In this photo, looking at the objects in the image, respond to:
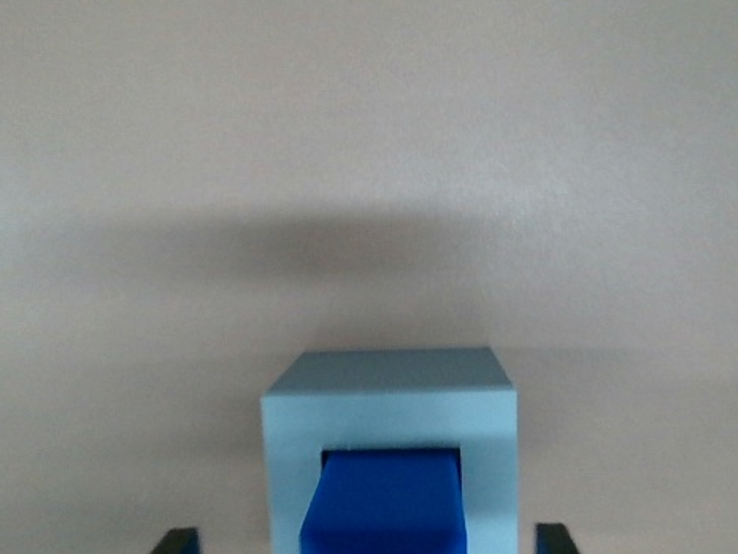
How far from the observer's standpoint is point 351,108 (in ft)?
0.98

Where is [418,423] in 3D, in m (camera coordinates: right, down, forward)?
(0.018, 0.053, 0.220)

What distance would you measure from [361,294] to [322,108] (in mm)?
90

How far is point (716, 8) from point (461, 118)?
0.13 meters

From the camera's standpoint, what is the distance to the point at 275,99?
30.1 cm

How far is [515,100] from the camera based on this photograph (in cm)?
29.1

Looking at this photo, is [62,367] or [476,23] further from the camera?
[62,367]

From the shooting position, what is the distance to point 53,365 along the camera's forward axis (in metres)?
0.32

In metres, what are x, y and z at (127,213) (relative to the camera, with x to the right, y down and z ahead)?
(-0.117, -0.031, 0.309)

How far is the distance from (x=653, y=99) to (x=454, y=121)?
95 millimetres

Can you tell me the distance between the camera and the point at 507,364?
0.971ft

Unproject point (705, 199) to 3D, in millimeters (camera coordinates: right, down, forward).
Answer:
(162, -38, 286)

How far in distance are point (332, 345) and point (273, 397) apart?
80mm

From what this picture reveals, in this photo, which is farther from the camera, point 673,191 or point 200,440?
point 200,440

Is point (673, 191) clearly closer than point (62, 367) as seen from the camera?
Yes

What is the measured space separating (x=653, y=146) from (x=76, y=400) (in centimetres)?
31.0

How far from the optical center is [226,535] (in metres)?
0.31

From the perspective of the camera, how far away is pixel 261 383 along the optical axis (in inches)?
12.06

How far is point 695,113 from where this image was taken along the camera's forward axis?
0.28 meters

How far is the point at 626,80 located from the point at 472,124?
0.08 metres

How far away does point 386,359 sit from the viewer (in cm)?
27.8
